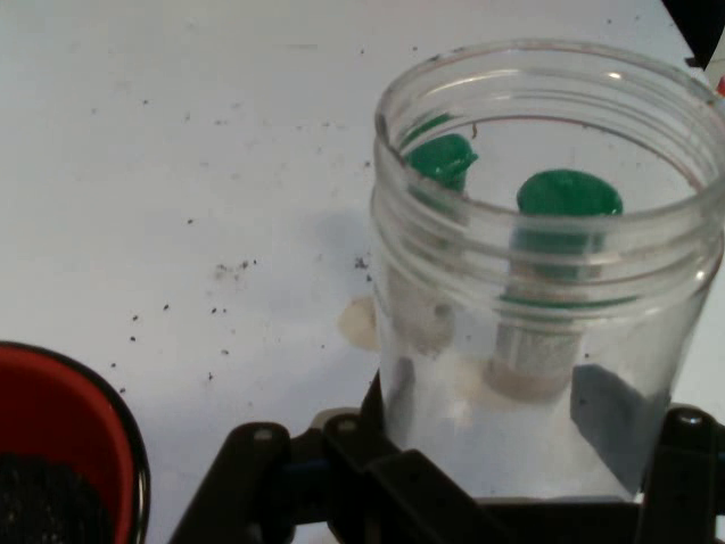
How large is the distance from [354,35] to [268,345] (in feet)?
1.09

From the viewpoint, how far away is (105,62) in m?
0.55

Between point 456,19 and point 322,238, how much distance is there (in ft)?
0.96

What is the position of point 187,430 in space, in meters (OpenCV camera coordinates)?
(-0.075, 0.068, 0.297)

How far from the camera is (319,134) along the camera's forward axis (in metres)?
0.46

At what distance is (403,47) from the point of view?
0.55 meters

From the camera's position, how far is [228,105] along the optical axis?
0.49 meters

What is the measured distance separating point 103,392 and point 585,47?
421mm

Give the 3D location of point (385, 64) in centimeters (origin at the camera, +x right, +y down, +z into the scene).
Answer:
(1.7, -16.0, 53.0)

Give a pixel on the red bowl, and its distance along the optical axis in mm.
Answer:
(56, 444), 266 mm

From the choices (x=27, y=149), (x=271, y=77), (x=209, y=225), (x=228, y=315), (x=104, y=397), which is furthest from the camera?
(x=271, y=77)

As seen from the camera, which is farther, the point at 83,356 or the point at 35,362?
the point at 83,356

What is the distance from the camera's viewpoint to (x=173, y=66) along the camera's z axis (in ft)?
1.76

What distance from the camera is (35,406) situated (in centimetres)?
25.9

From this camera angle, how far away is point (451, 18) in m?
0.58

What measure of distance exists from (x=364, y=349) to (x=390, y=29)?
0.34m

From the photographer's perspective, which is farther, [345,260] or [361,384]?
[345,260]

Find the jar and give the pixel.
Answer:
[545, 283]

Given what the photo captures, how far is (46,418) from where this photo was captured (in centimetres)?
26.0
